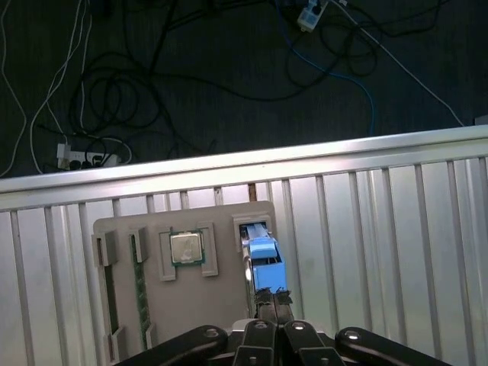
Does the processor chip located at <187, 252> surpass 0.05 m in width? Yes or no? No.
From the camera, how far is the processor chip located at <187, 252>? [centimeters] It's 33.0 cm away.
